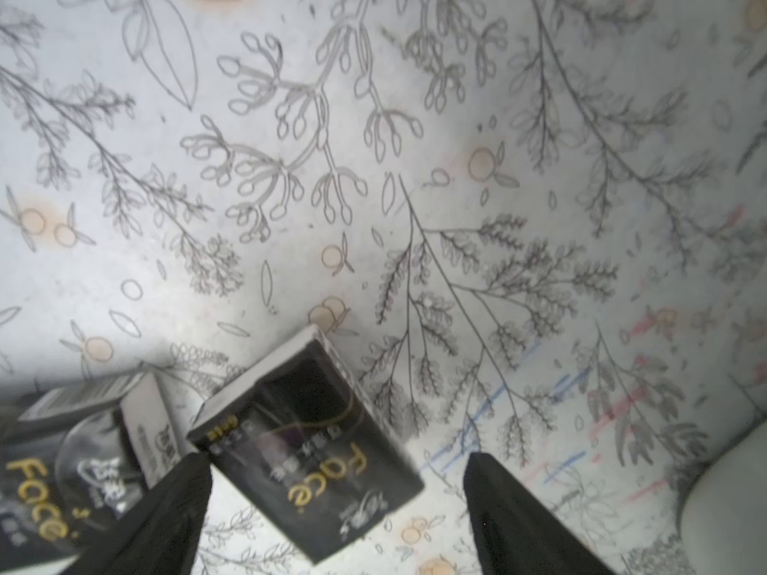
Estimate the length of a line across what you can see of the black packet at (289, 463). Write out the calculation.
Actual size: about 4.4 cm
Edge pixels: (246, 495), (367, 406)
Size in pixels = sqrt((367 - 246)^2 + (495 - 406)^2) = 150 px
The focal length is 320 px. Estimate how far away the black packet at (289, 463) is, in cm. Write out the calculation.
Distance from the camera = focal length * actual size / size in pixels = 320 * 4.4 / 150 = 9.4 cm
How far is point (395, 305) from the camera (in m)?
0.11
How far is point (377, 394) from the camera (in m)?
0.12
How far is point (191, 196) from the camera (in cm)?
9.7
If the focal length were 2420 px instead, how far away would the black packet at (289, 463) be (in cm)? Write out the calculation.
Distance from the camera = focal length * actual size / size in pixels = 2420 * 4.4 / 150 = 71.0 cm
